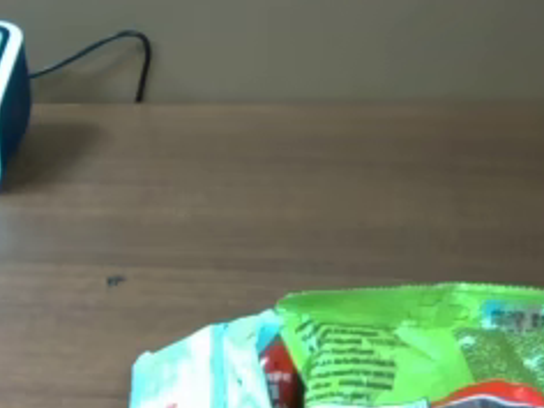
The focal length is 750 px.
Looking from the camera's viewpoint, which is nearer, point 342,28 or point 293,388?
point 293,388

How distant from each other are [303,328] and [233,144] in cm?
26.1

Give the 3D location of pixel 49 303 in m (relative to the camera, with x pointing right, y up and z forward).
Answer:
(-0.120, -0.053, 0.407)

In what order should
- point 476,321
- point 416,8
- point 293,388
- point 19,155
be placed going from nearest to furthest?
point 293,388, point 476,321, point 19,155, point 416,8

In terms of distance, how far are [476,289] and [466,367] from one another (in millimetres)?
47

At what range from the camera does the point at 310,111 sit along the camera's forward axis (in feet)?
2.003

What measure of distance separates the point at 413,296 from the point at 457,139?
9.70 inches

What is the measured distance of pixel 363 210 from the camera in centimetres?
48.2

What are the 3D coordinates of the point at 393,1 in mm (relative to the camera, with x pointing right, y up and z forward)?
(96, 162, 587)

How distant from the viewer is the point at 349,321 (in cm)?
32.8

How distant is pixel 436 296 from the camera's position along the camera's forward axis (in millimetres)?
345

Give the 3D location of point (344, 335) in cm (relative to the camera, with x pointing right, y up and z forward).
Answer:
(3.0, -5.4, 32.3)

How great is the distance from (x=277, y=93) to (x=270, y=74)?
1.8 cm

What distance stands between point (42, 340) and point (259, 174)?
0.648 ft

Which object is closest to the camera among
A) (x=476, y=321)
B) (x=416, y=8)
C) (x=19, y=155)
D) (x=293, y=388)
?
(x=293, y=388)

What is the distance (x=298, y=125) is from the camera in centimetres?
58.6

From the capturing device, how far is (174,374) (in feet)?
1.004

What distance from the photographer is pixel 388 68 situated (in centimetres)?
61.9

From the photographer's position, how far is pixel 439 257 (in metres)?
0.437

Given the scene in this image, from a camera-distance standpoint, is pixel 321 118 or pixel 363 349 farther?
pixel 321 118

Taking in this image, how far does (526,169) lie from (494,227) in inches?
3.23

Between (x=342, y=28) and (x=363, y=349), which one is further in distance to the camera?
(x=342, y=28)

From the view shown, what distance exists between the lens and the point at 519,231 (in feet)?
1.505
